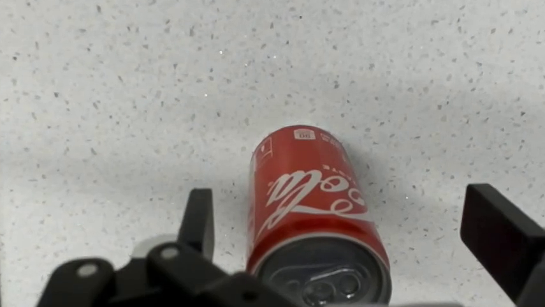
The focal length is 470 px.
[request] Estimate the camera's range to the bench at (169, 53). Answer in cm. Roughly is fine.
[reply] 24 centimetres
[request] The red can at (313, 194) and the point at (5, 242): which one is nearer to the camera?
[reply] the red can at (313, 194)
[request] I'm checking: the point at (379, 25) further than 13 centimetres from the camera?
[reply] yes
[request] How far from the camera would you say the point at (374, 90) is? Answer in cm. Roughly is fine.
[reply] 25 centimetres
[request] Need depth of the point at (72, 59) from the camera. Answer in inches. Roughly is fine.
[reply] 9 inches
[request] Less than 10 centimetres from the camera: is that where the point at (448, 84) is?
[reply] no
